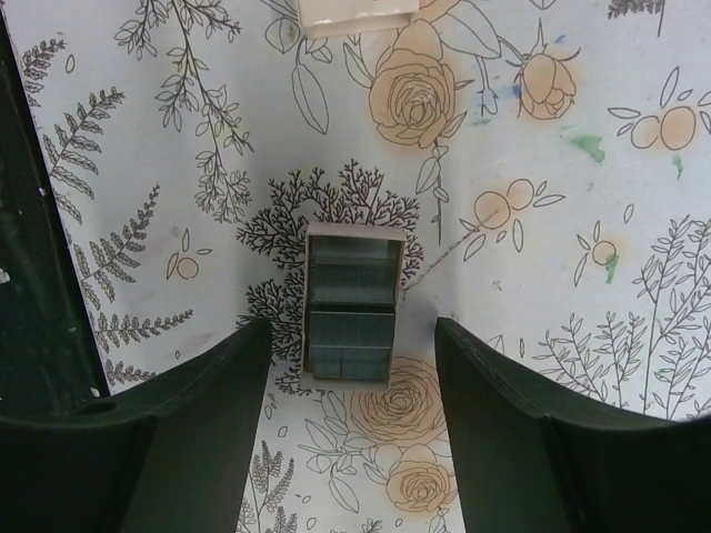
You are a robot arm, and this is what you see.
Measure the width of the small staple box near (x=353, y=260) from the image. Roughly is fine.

29mm

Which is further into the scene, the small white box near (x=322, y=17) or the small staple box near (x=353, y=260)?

the small staple box

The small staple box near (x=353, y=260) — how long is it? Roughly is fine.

55mm

